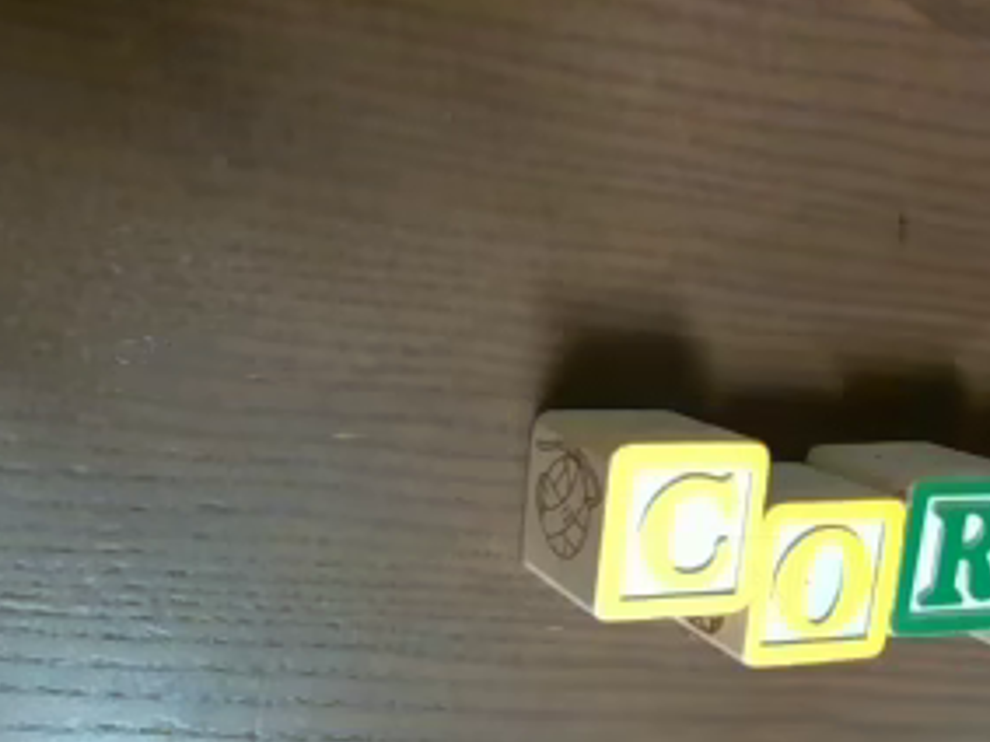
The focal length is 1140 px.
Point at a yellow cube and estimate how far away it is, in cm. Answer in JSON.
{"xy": [823, 558], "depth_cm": 19.7}
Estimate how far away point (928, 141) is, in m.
0.216
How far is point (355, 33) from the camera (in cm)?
18.3
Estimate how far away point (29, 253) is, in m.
0.178
